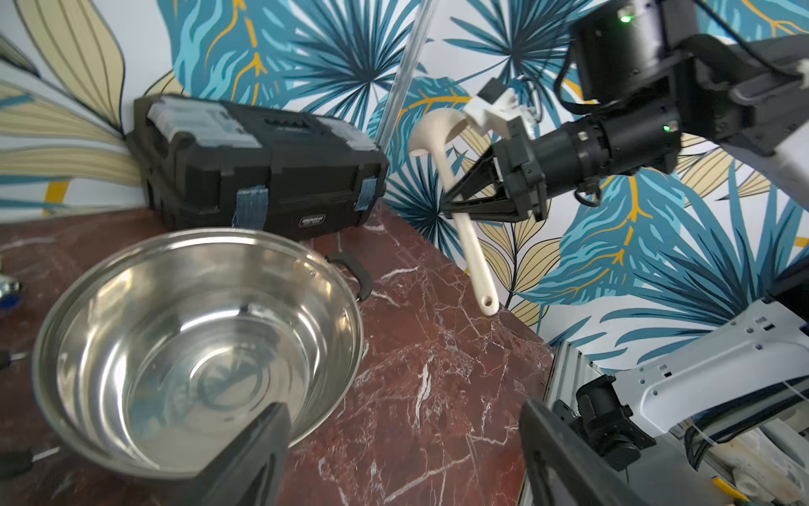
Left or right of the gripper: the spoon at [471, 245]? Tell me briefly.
Right, that's it.
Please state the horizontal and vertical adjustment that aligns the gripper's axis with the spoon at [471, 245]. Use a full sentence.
Move the gripper 2.7 inches to the right and 1.4 inches down.
